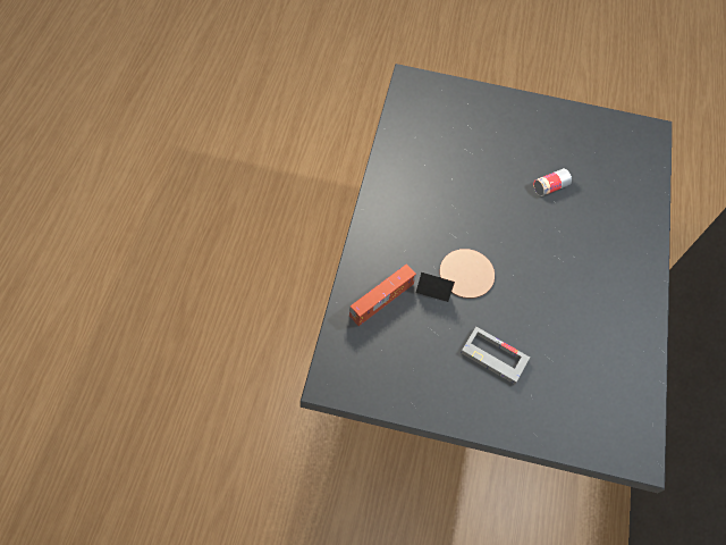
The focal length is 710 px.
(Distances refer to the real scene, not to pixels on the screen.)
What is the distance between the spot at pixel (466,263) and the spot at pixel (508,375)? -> 213 mm
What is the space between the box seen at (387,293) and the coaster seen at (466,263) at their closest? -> 49 mm
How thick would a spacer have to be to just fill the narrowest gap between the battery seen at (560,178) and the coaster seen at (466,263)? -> 173 mm
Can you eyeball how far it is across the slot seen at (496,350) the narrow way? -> 25 mm
